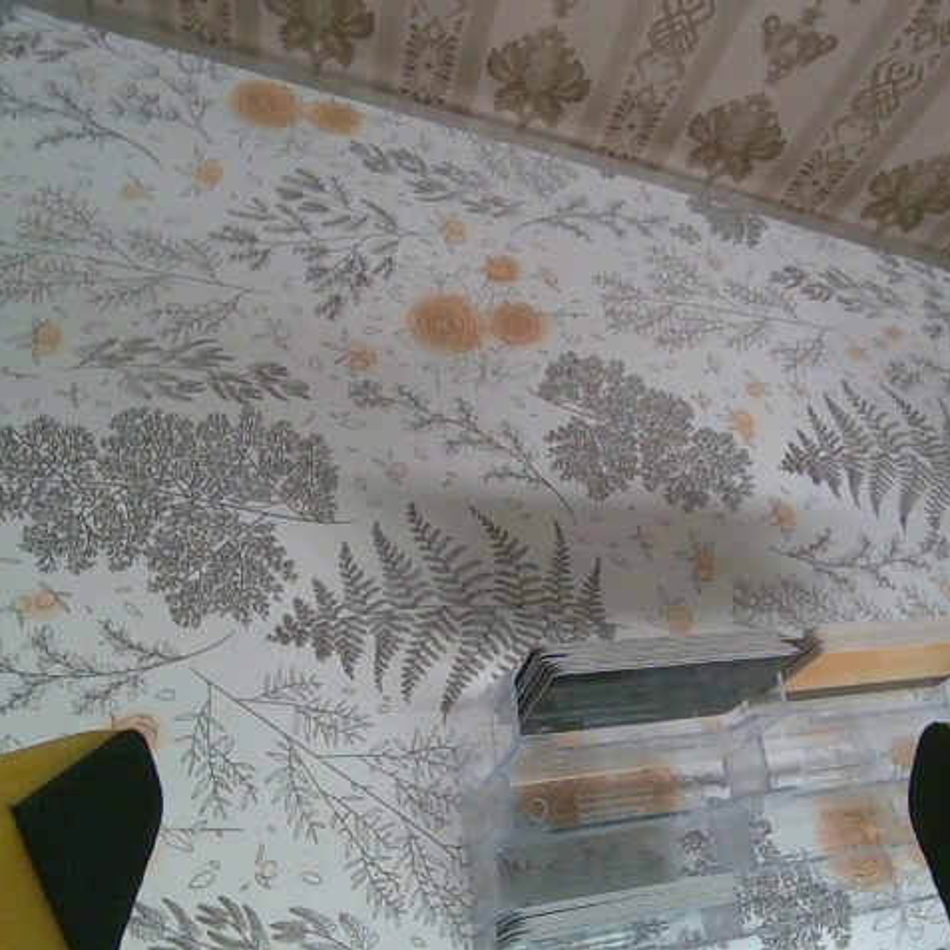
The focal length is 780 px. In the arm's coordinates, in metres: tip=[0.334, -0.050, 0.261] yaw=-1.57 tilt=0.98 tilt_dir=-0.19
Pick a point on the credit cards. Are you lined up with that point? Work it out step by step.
Credit cards: pixel (670, 682)
Where the gripper would land if lowered vertically: (355, 858)
Offset right in the picture ≈ 0.087 m
Offset up in the picture ≈ 0.048 m
Picture right, in the arm's axes = (cos(yaw), sin(yaw)) = (cos(-1.57), sin(-1.57)) = (0.001, -1.000)
Picture up, in the arm's axes = (-sin(yaw), cos(yaw)) = (1.000, 0.001)
Move = offset right · picture right + offset up · picture up = 0.087 · (0.001, -1.000) + 0.048 · (1.000, 0.001) = (0.048, -0.087) m
Goal = tip + move = (0.334, -0.050) + (0.048, -0.087) = (0.382, -0.137) m
Distance to move = √(0.048² + (-0.087)²) = 0.099 m
Lined up (within 0.02 m)? 0.099 ≥ 0.02, so no
